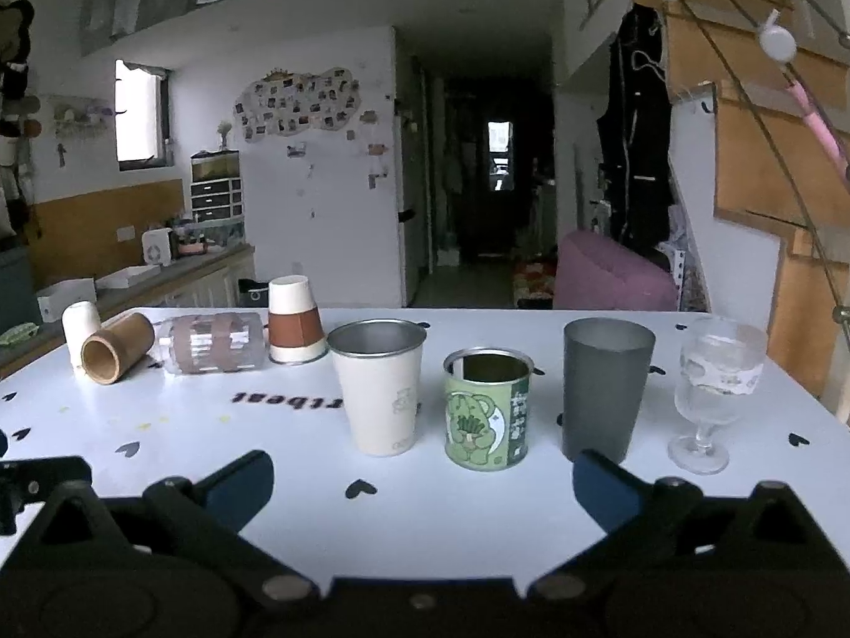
Width of the green tin seen at <487, 409> please. Give it in millimetres. No need to be exact.
Answer: 65 mm wide.
Estimate the distance that separates the green tin seen at <487, 409> and the white metal cup seen at <380, 387>. Give it in millimetres. No need to be exact.
Answer: approx 83 mm
Edge to edge, how wide is the white metal cup seen at <380, 387> in millimetres? No need to be exact.
Answer: Roughly 63 mm.
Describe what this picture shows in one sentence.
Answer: A robot gripper faces a white table with heart shapes on it, where various cups, a green tin and a stemmed glass are set out, with a dim room and hallway behind.
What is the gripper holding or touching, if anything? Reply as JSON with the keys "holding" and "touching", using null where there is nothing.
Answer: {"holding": null, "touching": null}
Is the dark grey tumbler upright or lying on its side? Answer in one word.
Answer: Upright
